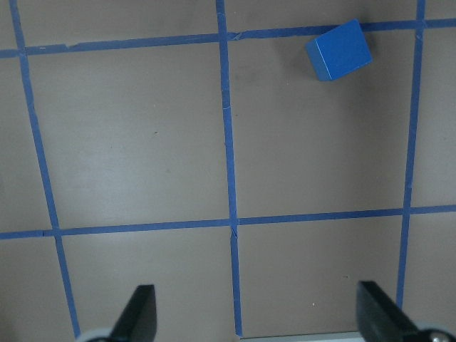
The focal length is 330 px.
(1) Quick one: lateral offset from the jaws to the blue block?
Solution: Compared with the fingertips, the blue block sits off to the side by 4.1 in to the right.
(2) Is the blue block still farther away than 10 in along the line the tool tip is pointing? (Y/N)
Solution: N
(3) Using the camera on my hand, how far up or down is the blue block from where I point?
Solution: Looking through the wrist camera, the vertical separation between the gripper's forward line and the blue block is 6.3 in up.
